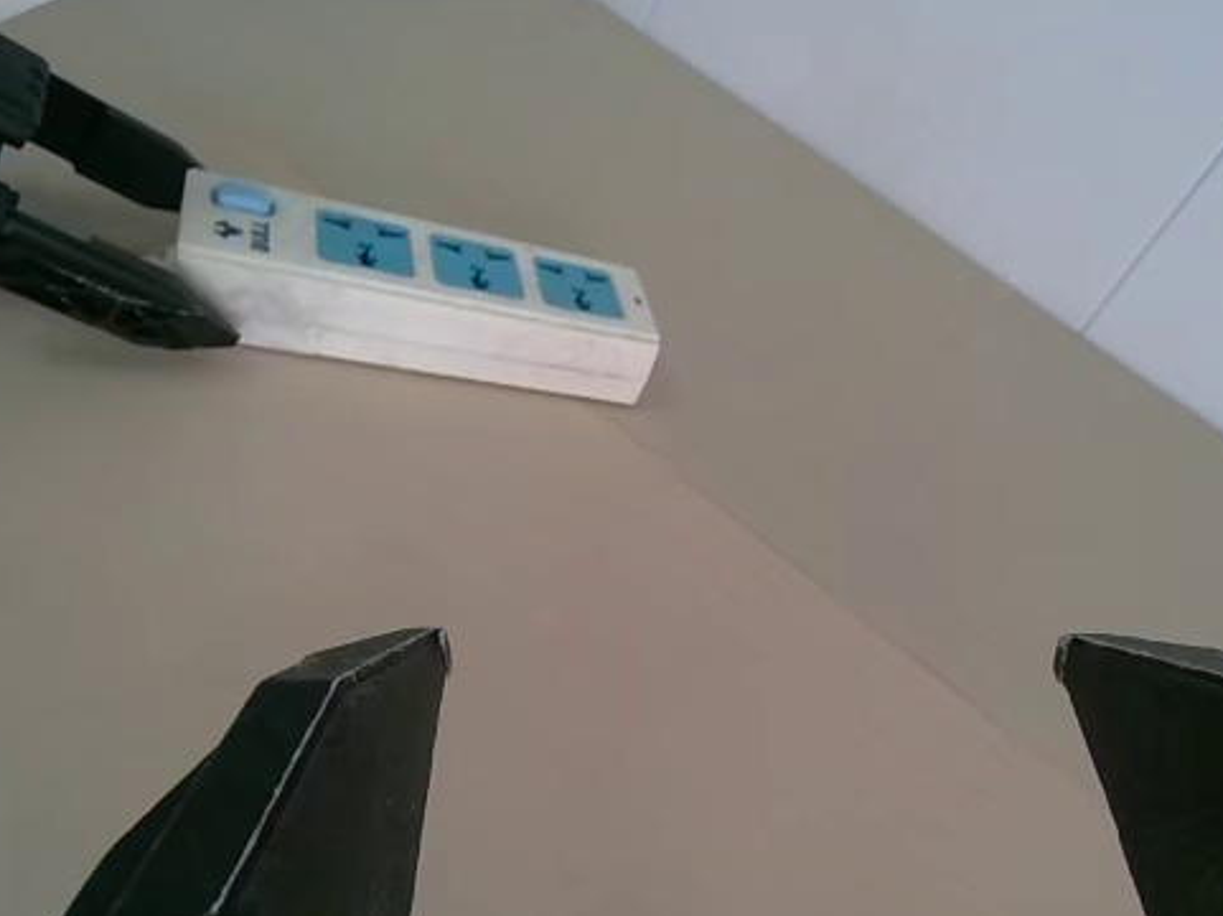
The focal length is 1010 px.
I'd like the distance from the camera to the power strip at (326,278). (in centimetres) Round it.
34 centimetres
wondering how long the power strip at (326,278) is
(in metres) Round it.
0.17 metres
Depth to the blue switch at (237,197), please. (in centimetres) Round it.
35 centimetres
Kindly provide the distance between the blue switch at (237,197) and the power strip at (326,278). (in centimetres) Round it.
5 centimetres
